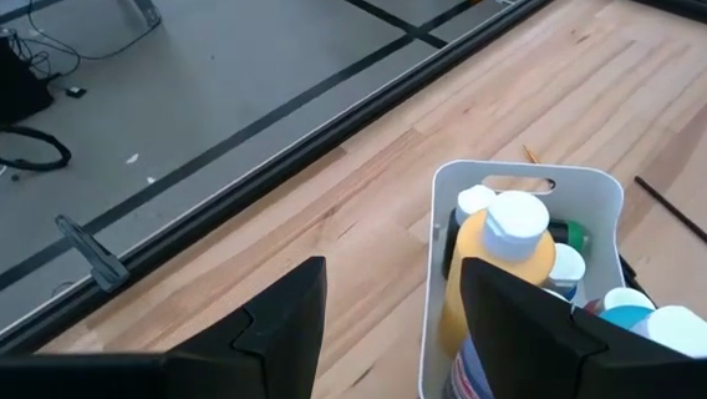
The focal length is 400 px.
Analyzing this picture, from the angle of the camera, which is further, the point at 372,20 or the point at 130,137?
the point at 372,20

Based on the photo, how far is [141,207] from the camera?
1.532 metres

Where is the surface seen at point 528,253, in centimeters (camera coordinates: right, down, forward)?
(8.2, 2.5, 18.7)

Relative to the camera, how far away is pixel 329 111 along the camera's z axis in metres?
1.785

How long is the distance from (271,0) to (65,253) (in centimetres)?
179.8

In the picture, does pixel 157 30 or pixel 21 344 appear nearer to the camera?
pixel 21 344

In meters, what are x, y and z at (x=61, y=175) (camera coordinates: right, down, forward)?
(-1.208, -0.100, 1.671)

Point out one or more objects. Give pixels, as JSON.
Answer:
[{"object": "tub", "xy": [524, 178]}]

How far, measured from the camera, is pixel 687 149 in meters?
0.408

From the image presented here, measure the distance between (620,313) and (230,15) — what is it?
2597mm

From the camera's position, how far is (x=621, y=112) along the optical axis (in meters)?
0.448

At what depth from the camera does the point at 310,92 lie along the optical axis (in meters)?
1.879

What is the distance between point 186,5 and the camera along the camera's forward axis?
248.5cm

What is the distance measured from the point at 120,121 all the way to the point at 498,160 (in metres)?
1.912

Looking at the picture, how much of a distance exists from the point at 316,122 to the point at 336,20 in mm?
828

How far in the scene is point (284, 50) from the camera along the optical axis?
2.112 meters

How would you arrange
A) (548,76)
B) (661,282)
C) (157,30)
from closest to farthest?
(661,282)
(548,76)
(157,30)

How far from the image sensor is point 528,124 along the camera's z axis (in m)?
0.450
